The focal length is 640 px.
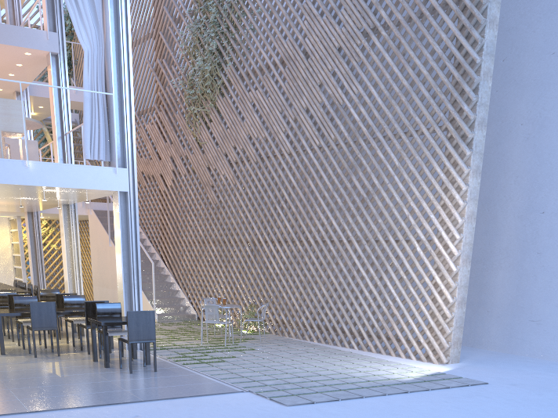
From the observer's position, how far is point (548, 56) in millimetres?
5824

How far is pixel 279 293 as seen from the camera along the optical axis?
22.0ft

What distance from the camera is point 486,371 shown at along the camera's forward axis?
4724 mm

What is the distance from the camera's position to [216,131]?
768 cm

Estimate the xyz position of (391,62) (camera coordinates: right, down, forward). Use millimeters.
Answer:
(844, -1012, 5705)

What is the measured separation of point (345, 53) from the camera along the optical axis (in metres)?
6.22

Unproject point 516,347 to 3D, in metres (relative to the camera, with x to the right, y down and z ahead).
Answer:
(2.06, 1.13, 5.62)

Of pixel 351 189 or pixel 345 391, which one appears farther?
pixel 351 189

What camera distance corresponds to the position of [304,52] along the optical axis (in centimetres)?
667

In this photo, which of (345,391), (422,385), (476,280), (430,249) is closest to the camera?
(345,391)

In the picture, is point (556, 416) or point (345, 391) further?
point (345, 391)

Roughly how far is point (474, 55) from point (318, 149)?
5.37 ft

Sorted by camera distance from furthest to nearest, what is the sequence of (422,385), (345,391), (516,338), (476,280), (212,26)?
(212,26), (476,280), (516,338), (422,385), (345,391)

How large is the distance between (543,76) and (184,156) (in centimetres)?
397

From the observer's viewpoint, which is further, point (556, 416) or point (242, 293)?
point (242, 293)

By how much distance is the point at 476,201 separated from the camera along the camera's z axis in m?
5.15

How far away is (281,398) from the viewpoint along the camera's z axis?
142 inches

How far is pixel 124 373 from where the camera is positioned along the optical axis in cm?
427

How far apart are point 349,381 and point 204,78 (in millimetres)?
4568

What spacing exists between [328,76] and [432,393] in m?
3.22

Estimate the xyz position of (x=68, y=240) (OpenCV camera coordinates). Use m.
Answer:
(-2.19, 0.31, 7.08)

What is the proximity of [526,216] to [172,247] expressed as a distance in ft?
14.2

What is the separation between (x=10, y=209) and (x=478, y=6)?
5.50 m
